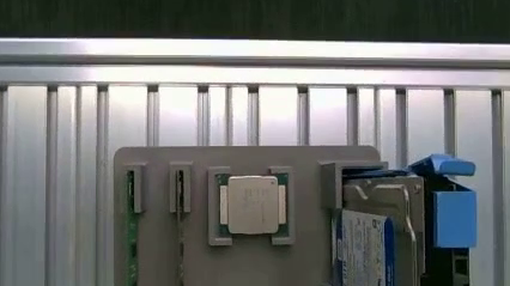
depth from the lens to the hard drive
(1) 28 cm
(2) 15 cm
1
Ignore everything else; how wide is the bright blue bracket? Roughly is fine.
2 cm
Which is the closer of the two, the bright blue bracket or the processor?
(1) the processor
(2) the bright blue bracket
2
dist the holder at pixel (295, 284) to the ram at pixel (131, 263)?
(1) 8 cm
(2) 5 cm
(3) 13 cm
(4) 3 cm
3
